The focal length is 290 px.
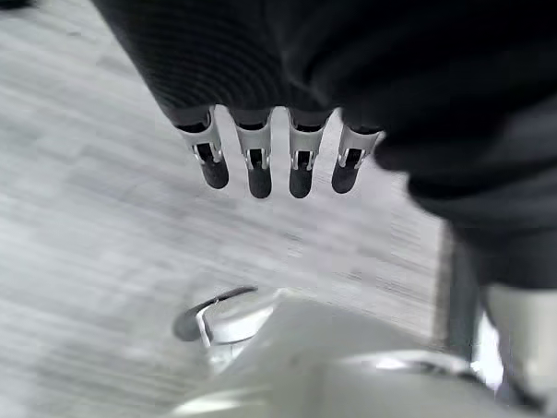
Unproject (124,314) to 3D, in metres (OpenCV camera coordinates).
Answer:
(-0.274, 0.188, 0.506)

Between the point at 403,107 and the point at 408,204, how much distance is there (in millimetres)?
696

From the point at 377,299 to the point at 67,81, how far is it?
780mm

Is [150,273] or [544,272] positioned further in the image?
[150,273]

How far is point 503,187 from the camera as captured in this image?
0.078 m

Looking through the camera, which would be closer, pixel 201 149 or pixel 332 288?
pixel 201 149

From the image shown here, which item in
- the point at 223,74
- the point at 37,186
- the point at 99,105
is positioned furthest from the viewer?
the point at 99,105

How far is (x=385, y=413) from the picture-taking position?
137mm

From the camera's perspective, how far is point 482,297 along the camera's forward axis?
13.0cm

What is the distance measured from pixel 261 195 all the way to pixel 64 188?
0.525 metres

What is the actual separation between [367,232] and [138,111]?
55.6cm

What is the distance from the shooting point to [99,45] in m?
0.645

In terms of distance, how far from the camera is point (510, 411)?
13.1 centimetres

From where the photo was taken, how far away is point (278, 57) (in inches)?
2.80

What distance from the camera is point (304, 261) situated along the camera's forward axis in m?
0.602

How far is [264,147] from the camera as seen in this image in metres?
0.153

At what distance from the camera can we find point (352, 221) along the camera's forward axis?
25.72 inches

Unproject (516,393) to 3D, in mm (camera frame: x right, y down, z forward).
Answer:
(125, 97, 144)

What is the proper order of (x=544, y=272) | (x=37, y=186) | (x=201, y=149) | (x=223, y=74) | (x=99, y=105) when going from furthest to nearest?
(x=99, y=105), (x=37, y=186), (x=201, y=149), (x=544, y=272), (x=223, y=74)

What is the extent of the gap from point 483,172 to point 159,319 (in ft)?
1.836

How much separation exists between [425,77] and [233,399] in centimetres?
26.8

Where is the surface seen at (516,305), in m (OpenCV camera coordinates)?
(0.098, 0.040, 0.116)

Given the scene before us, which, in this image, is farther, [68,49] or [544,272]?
[68,49]
